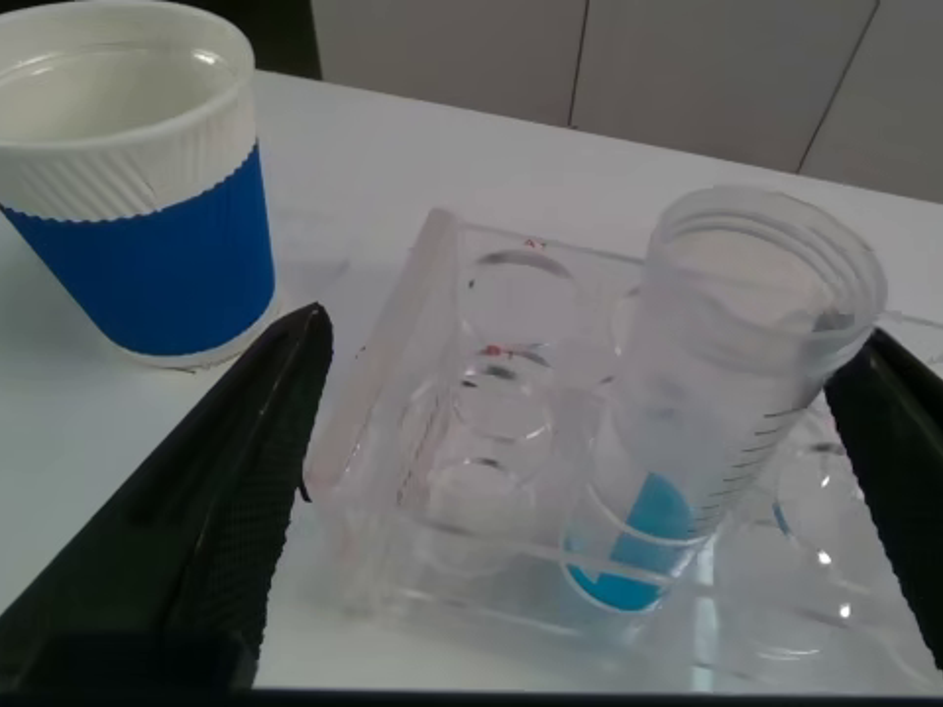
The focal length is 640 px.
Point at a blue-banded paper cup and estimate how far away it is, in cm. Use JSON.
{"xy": [81, 99], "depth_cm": 17.4}
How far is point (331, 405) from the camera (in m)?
0.207
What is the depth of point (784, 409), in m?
0.095
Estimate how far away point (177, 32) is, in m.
0.173
